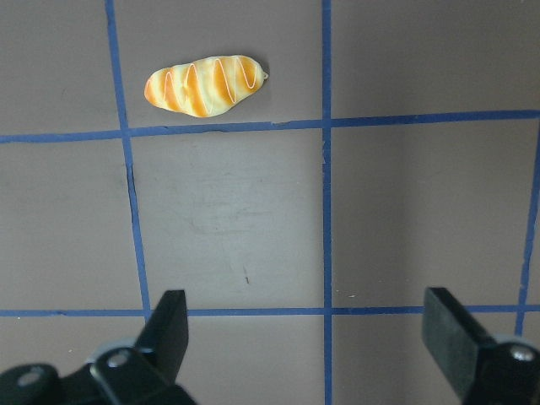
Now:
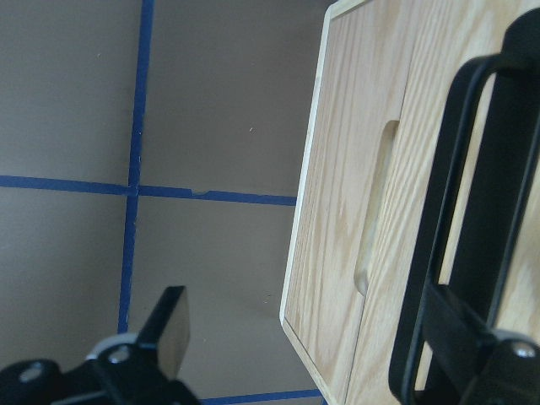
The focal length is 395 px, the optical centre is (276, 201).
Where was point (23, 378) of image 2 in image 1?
on the gripper
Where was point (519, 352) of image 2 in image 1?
on the gripper
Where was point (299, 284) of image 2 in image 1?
out of view
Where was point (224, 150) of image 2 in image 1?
out of view
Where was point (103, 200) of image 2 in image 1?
[518, 125]
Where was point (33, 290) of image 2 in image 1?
[461, 205]
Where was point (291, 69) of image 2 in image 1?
out of view
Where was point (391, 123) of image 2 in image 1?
out of view
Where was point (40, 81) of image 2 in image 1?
[474, 32]
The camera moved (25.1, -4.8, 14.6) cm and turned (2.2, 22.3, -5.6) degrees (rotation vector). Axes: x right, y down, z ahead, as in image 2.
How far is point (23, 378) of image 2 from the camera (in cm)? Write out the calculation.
Match in image 1: it moves with the camera, so can't triangulate
Estimated depth ≈ 8.9 cm
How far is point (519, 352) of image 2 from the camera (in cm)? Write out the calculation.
Match in image 1: it moves with the camera, so can't triangulate
Estimated depth ≈ 10.0 cm
